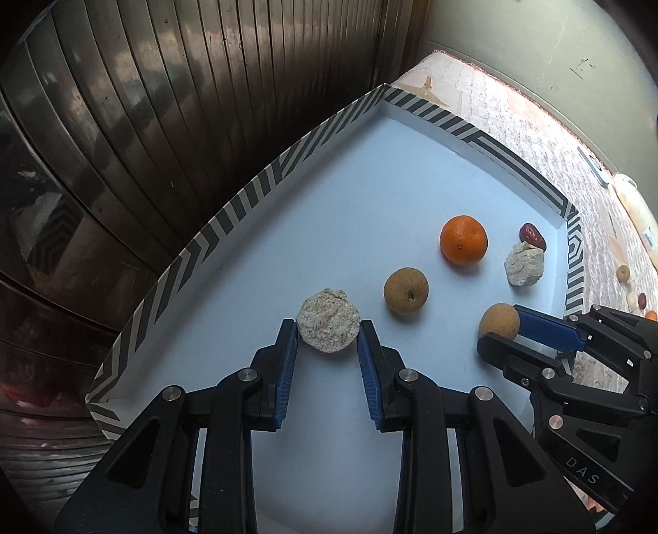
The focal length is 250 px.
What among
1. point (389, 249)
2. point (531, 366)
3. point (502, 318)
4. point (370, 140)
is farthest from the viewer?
point (370, 140)

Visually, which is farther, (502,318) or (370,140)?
(370,140)

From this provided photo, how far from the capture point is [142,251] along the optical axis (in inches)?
7.22

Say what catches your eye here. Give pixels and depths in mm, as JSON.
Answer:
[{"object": "pale crumbly chunk", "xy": [328, 321], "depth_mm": 115}]

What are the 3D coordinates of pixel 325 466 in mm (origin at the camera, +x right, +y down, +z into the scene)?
(0, 105, 104)

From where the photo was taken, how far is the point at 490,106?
27.0 centimetres

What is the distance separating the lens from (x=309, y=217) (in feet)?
0.533

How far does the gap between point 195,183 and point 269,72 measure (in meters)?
0.154

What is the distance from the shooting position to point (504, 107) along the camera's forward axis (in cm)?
28.2

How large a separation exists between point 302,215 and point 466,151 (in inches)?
6.58

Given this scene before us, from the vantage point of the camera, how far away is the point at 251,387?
7.4 centimetres

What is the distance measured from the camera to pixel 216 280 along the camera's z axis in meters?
0.141

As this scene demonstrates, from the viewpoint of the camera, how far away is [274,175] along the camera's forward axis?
0.462 ft

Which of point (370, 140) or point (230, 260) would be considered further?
point (370, 140)

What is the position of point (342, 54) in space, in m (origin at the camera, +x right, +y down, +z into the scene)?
(0.031, -0.375, 0.325)

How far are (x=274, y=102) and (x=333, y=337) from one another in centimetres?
29.1

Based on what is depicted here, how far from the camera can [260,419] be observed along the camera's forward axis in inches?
2.63

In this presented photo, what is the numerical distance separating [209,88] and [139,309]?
196 mm
